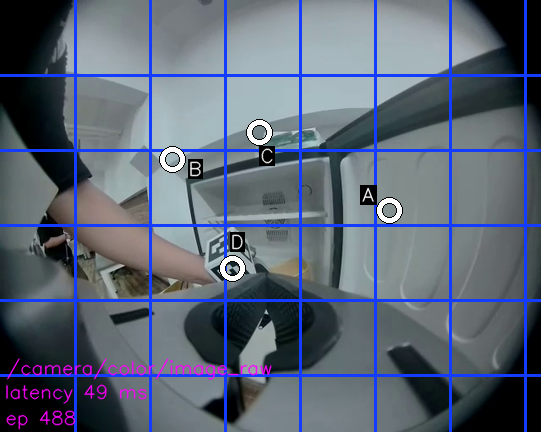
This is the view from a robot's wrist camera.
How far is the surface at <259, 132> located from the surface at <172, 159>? Approximately 66.2 centimeters.
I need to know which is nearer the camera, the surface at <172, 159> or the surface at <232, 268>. The closer one is the surface at <232, 268>.
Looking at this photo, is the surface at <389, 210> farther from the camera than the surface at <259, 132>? nope
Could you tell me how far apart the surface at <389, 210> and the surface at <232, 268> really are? About 22.8 centimeters apart.
